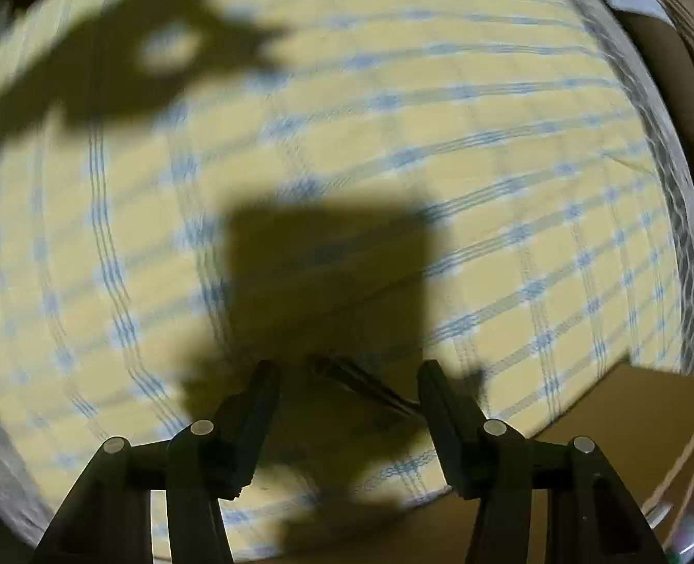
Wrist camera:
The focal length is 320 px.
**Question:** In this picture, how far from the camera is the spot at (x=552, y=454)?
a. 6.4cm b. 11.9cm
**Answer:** a. 6.4cm

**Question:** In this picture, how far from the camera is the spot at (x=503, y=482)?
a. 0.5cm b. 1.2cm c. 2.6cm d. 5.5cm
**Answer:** d. 5.5cm

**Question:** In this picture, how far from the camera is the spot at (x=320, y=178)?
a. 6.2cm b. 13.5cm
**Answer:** b. 13.5cm

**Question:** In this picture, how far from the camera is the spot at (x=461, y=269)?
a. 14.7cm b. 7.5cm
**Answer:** a. 14.7cm

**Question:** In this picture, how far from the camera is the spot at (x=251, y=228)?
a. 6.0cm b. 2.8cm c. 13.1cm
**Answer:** c. 13.1cm

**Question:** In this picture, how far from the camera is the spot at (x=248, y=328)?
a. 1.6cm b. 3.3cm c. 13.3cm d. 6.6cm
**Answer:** c. 13.3cm

